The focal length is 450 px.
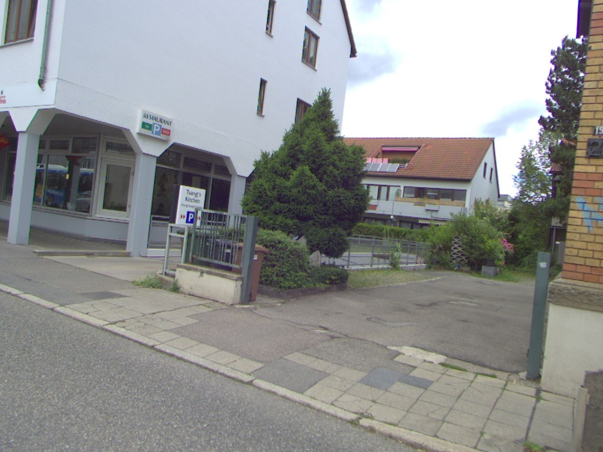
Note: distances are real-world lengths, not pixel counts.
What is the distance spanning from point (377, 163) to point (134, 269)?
32.0 m

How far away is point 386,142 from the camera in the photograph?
43686 millimetres

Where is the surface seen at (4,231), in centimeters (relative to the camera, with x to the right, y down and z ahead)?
(-872, 15, 1336)

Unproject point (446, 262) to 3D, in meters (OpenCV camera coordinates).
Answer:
(6.76, 1.65, 20.96)

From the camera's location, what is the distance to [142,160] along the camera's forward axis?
12.1 m

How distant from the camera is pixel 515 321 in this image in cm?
870

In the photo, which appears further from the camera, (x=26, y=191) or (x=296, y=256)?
(x=26, y=191)

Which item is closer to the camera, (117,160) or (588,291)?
(588,291)

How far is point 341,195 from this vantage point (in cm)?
943

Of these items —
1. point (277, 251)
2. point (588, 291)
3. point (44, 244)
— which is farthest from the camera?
point (44, 244)

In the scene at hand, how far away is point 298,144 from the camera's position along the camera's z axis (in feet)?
33.3

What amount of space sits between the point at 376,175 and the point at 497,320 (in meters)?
30.4

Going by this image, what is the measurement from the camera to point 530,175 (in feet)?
123

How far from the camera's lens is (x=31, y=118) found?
10497 millimetres

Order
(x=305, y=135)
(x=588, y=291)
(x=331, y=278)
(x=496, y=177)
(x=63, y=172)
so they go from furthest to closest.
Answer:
1. (x=496, y=177)
2. (x=63, y=172)
3. (x=305, y=135)
4. (x=331, y=278)
5. (x=588, y=291)

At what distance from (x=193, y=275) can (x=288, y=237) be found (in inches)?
83.5

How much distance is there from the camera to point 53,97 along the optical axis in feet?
32.9

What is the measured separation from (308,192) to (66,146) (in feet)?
39.8

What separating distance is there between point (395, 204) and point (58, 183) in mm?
23905

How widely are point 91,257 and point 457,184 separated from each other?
2980 centimetres

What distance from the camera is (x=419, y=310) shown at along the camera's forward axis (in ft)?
28.7

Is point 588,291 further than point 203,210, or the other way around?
point 203,210

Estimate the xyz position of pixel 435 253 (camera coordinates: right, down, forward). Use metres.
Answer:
(6.36, 1.27, 21.35)
